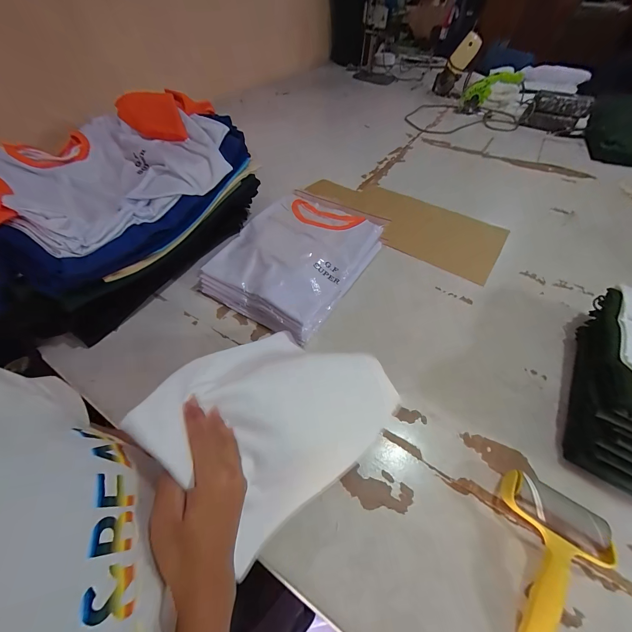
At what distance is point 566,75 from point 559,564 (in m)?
2.353

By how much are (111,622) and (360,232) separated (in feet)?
2.106

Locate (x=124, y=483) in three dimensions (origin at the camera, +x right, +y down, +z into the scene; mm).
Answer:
(-143, 125, 204)

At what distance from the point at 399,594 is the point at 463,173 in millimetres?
1264

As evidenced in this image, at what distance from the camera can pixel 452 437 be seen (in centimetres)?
44.0

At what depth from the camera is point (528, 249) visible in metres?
0.902

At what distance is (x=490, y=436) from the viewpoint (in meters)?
0.445

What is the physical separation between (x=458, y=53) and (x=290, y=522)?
225.3 cm

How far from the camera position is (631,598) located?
330 mm

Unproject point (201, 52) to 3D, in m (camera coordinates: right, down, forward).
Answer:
(-0.230, -0.530, 0.549)

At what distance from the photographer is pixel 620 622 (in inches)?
12.49

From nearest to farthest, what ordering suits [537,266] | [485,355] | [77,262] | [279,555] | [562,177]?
[279,555] < [77,262] < [485,355] < [537,266] < [562,177]

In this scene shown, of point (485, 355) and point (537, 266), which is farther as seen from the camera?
point (537, 266)

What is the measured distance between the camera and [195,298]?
614 mm

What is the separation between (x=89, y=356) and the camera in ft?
1.686

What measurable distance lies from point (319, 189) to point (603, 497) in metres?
0.928

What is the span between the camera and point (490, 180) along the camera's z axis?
1.075 meters

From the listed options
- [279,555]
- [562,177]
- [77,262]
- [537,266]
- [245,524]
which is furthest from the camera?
[562,177]

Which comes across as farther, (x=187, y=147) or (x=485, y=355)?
(x=187, y=147)

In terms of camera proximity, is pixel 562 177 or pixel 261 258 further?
pixel 562 177

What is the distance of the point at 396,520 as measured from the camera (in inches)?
14.70

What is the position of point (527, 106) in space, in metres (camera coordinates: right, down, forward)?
(1.019, -1.008, 1.316)

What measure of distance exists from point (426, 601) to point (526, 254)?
98.1 centimetres
